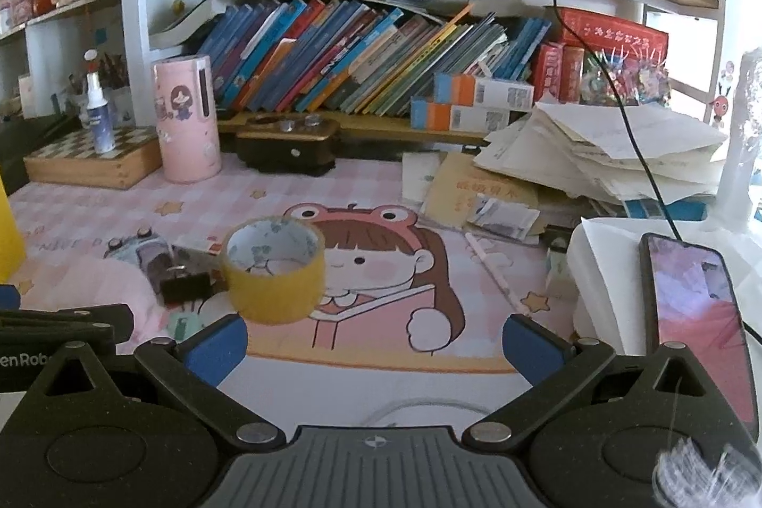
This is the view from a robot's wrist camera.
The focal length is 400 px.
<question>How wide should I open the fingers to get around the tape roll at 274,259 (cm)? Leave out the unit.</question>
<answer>7.5</answer>
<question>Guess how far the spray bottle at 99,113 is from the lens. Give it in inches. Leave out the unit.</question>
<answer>17.5</answer>
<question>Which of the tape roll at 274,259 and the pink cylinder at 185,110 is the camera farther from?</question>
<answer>pink cylinder</answer>
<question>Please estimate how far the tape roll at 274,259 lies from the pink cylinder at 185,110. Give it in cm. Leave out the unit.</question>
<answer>24.4</answer>
